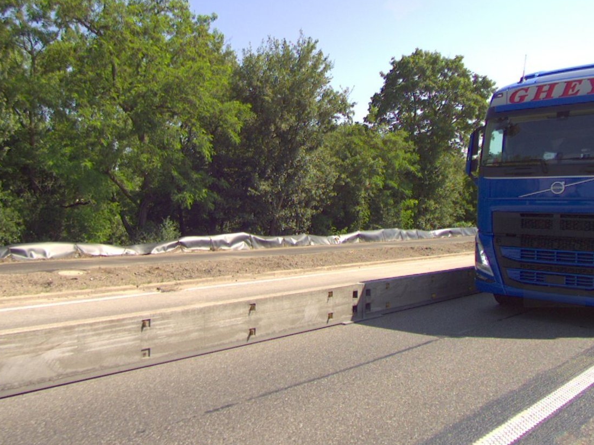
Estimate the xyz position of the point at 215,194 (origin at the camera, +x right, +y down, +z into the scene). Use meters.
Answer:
(-3.10, -1.01, 20.04)

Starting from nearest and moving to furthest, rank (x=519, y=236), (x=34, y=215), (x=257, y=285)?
1. (x=519, y=236)
2. (x=257, y=285)
3. (x=34, y=215)

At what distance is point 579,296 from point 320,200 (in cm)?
1720

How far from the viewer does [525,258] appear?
865 cm

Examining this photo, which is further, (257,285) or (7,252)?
(7,252)

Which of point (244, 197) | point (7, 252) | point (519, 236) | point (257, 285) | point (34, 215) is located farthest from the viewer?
point (244, 197)

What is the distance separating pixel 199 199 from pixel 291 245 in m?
3.81

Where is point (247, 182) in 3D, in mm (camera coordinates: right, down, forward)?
(-2171, -1648, 23066)

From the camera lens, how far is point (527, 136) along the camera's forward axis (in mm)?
10545

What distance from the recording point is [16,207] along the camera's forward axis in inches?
615

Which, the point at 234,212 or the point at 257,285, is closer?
the point at 257,285

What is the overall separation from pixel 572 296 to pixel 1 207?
1477 cm

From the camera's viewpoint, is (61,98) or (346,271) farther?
(61,98)

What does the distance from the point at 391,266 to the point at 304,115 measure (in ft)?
27.2

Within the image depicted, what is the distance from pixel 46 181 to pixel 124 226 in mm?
3249

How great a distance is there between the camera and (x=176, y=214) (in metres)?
22.3

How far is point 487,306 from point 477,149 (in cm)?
248

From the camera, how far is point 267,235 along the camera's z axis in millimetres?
25677

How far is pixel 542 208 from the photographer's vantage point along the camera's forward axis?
8.53 metres

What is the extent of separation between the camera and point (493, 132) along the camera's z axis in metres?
9.24

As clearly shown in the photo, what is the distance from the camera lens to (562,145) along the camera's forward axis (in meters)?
9.85

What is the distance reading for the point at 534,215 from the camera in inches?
338

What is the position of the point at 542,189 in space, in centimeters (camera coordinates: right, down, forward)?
(350, -47, 857)
